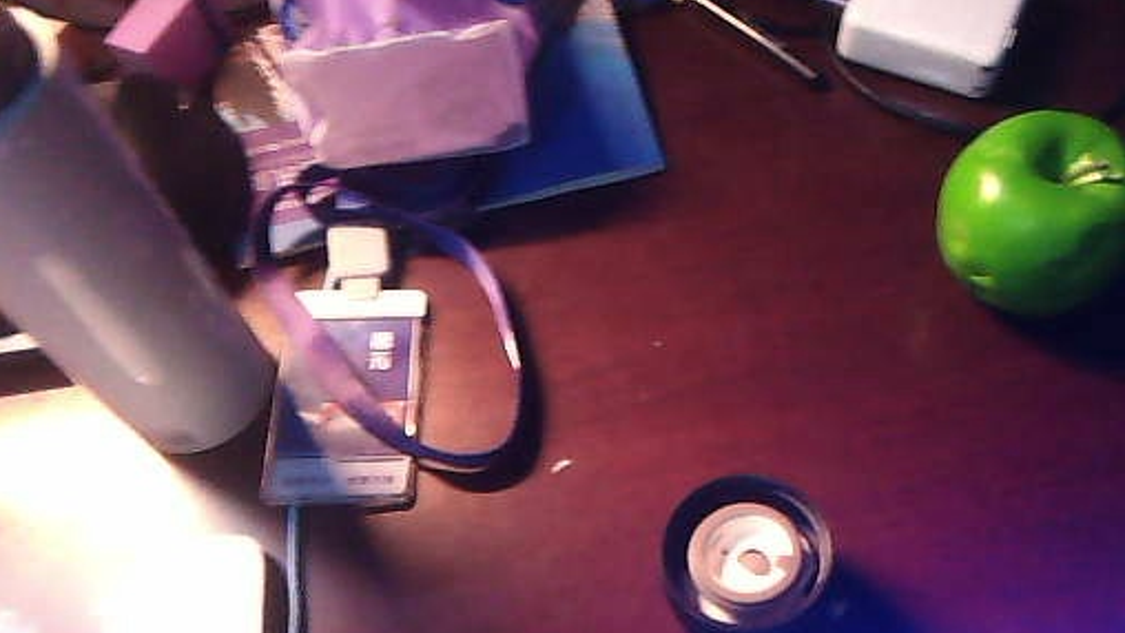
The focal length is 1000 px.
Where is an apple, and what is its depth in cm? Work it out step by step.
Pixel: (1041, 209)
Opposite edges: (972, 141), (1112, 280)
Size in pixels = √((1112 - 972)² + (280 - 141)²) = 197 px
Physical size ≈ 7.8 cm
Depth = focal length · physical size / size in pixels = 1000 · 7.8 / 197 = 39.6 cm
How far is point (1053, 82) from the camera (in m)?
0.508
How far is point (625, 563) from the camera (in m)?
0.398
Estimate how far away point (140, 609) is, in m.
0.383
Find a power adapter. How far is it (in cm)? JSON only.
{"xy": [933, 9], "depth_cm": 49.4}
